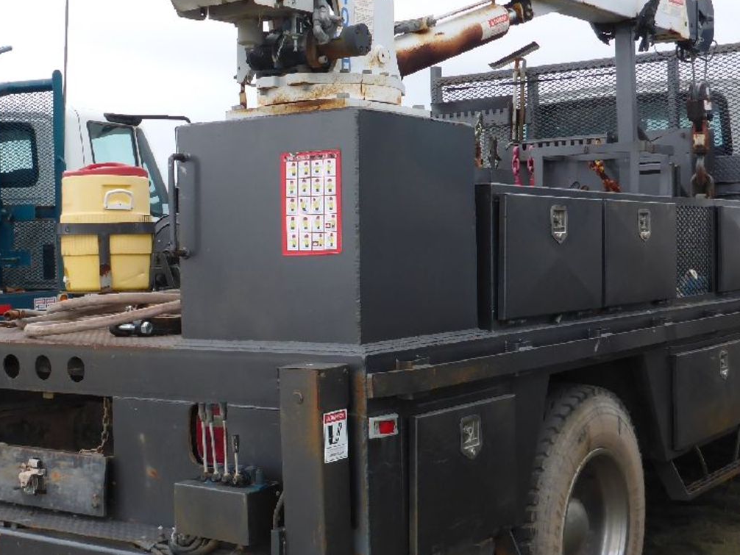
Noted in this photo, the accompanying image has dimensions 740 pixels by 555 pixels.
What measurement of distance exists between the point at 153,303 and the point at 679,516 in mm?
3371

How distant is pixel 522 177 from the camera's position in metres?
6.39

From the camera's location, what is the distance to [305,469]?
9.42 feet

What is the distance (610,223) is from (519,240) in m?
0.67

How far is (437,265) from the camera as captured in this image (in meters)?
3.45

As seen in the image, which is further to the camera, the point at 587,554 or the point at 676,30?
the point at 676,30

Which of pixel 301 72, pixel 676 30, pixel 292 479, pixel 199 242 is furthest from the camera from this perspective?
pixel 676 30

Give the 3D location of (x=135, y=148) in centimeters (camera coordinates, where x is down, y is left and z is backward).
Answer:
(-84, 151, -756)

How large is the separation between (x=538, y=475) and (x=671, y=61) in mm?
4119

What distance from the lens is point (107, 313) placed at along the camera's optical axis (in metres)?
4.06

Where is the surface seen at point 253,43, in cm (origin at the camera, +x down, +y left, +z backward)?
(-82, 41, -410)

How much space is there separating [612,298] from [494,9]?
1993 millimetres

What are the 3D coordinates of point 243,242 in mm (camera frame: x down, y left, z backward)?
(-100, 365, -3388)

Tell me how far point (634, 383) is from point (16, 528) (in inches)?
92.8

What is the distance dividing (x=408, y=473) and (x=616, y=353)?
4.41 feet

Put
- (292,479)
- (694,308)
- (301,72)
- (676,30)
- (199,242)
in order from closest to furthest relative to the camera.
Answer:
1. (292,479)
2. (199,242)
3. (301,72)
4. (694,308)
5. (676,30)

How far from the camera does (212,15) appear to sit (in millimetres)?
4055

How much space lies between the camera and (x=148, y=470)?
3368mm

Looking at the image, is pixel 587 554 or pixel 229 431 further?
pixel 587 554

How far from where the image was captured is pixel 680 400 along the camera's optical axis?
476 cm

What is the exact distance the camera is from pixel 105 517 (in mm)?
3448

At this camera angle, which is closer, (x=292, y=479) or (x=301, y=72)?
(x=292, y=479)

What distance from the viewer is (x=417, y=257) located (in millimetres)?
3373
